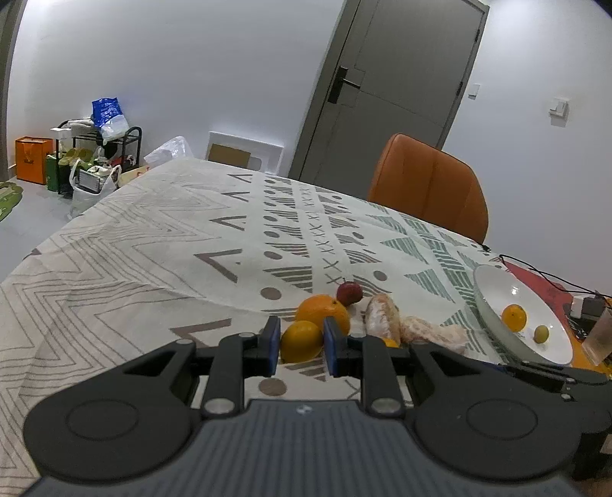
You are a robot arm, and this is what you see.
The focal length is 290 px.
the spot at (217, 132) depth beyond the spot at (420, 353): 1.44 m
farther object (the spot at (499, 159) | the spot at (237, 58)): The spot at (237, 58)
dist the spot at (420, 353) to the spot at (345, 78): 1.71 m
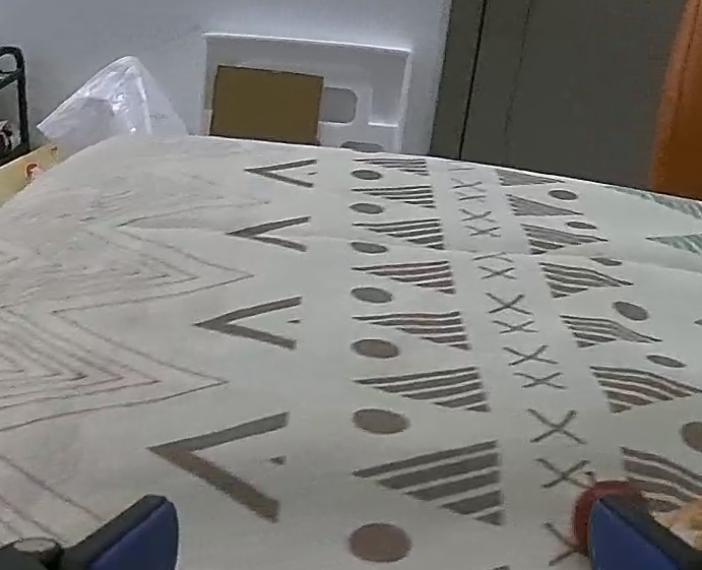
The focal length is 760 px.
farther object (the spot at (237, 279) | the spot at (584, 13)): The spot at (584, 13)
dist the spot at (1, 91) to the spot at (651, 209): 1.67 m
